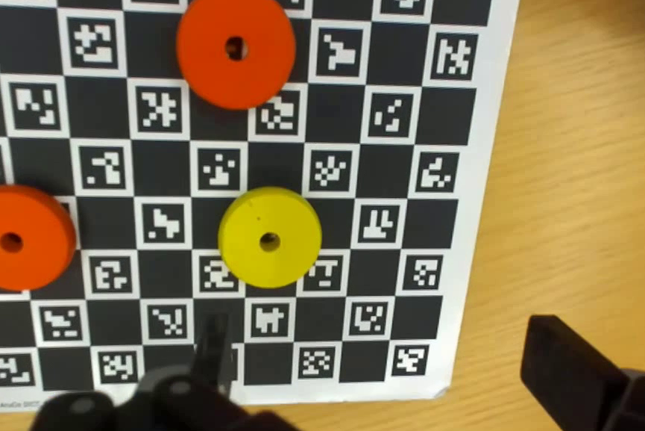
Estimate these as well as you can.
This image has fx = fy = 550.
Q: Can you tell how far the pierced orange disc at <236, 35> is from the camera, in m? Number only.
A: 0.168
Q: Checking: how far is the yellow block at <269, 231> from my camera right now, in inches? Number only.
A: 7.6
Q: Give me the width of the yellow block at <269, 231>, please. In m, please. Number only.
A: 0.037
